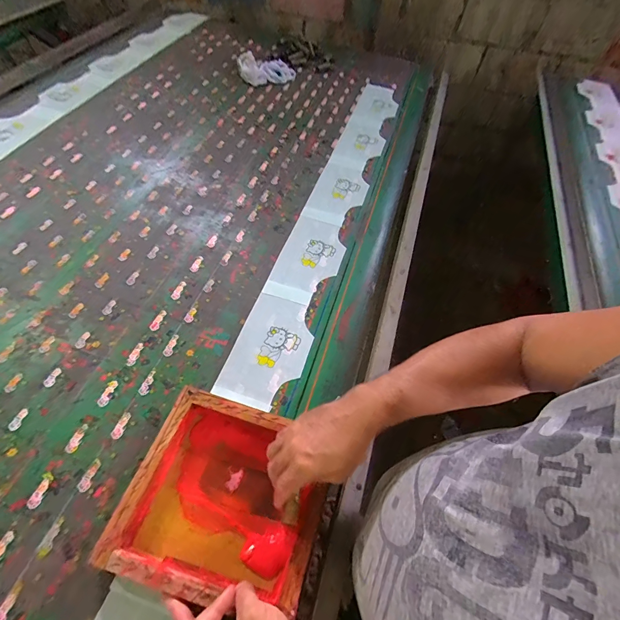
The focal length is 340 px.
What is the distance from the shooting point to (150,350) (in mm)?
620

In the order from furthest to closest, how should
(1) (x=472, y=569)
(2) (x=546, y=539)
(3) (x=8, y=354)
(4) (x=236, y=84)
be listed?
(4) (x=236, y=84) > (3) (x=8, y=354) > (1) (x=472, y=569) > (2) (x=546, y=539)

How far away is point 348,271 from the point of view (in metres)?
0.762

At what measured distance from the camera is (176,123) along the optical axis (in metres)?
1.050

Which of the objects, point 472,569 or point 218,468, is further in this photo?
point 218,468

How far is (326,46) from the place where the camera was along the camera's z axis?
2.052m

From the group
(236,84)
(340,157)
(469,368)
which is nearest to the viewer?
(469,368)

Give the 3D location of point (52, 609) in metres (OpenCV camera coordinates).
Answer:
(-0.316, 0.367, 0.419)

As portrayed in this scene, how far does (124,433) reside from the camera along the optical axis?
536 millimetres

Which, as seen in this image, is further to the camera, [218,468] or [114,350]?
[114,350]

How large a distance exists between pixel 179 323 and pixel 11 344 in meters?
0.287

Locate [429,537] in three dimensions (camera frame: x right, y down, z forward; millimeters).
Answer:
(111, 211, 318)

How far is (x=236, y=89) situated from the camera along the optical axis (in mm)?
1201

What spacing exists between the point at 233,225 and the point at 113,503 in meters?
0.587

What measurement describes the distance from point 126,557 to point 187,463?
12.6 cm

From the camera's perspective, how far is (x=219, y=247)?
76.8 cm

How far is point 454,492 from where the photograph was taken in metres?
0.333

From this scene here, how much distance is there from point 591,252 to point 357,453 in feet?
2.883

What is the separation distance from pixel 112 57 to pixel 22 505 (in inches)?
58.82

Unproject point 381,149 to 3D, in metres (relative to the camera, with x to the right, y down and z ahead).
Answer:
(0.215, -0.482, 1.028)

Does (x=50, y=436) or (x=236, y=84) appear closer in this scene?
(x=50, y=436)

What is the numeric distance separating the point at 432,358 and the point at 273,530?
0.320 metres

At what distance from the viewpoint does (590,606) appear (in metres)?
0.208
